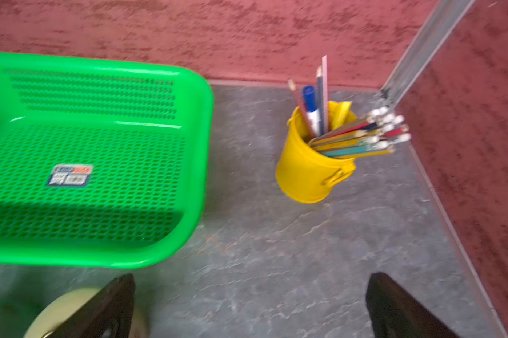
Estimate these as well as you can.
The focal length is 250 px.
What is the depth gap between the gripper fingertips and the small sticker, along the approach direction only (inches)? About 9.5 inches.
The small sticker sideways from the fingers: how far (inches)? 10.3 inches to the left.
